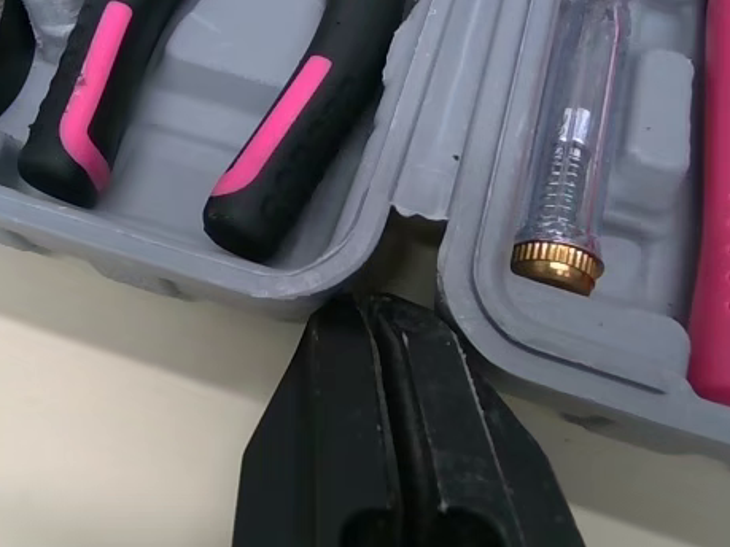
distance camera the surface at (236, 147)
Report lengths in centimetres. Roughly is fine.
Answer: 10 centimetres.
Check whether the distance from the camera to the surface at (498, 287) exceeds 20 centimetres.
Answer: No.
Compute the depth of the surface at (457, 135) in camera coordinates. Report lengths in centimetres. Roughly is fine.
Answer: 10 centimetres.
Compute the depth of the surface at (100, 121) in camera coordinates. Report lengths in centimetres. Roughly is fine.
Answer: 9 centimetres.
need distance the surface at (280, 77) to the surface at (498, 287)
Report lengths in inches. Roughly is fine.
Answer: 2 inches.
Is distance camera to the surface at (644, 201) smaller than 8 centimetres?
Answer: No.
